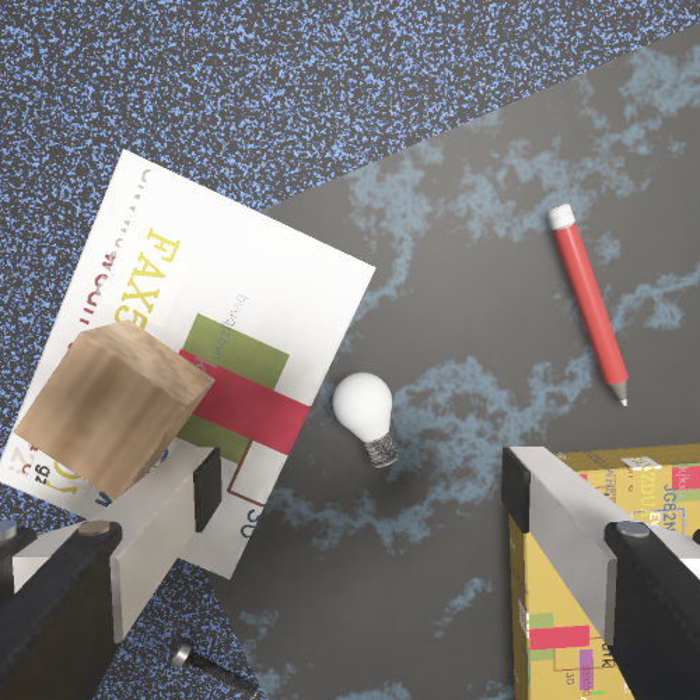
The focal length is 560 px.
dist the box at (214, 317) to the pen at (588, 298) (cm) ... 15.3
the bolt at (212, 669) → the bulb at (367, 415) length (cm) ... 13.8
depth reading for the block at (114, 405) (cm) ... 11.5
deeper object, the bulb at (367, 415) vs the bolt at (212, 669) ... bolt
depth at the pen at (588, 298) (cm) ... 22.0
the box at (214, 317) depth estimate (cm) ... 13.8
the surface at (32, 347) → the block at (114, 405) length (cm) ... 14.4
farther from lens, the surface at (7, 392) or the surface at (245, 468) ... surface at (7, 392)
